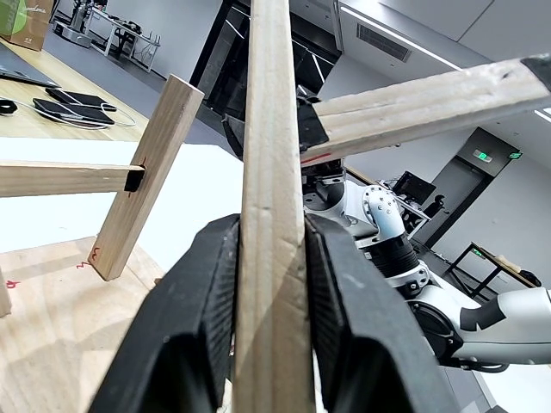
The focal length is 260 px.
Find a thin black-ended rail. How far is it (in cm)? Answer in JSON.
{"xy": [59, 177], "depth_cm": 19.3}
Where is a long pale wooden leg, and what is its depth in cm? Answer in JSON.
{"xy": [268, 103], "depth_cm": 10.2}
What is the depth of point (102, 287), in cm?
26.8
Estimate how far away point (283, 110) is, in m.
0.102
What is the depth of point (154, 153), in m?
0.248
